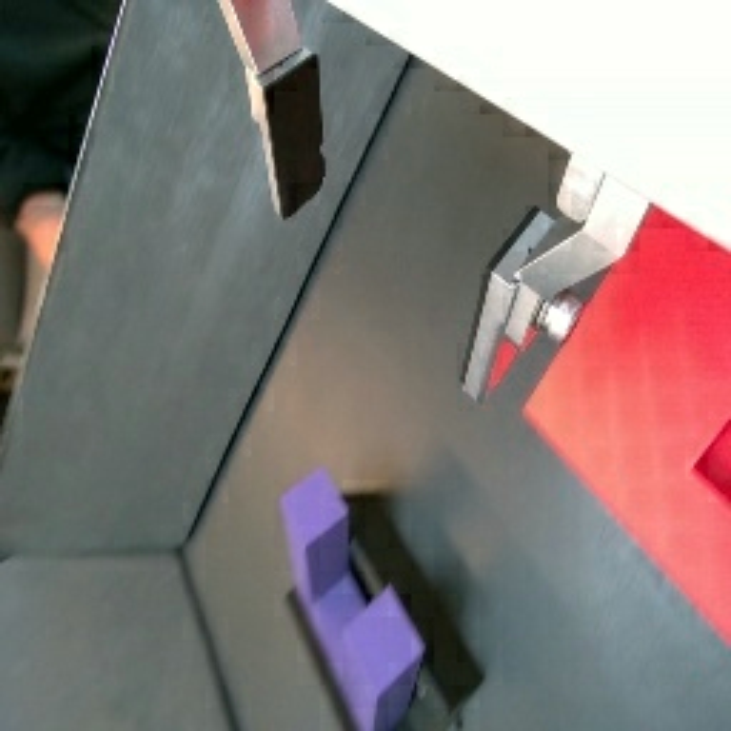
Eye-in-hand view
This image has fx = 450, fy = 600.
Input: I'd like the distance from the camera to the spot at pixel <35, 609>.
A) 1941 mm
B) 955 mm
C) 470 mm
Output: C) 470 mm
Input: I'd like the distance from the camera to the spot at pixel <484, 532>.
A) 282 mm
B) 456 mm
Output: A) 282 mm
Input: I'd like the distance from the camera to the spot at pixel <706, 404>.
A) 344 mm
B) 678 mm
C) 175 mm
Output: C) 175 mm
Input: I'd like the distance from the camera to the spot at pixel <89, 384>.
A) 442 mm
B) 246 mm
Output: A) 442 mm
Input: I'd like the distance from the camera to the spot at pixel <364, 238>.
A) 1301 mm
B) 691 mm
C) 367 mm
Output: C) 367 mm
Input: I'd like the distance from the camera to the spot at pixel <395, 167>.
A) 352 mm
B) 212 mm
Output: A) 352 mm
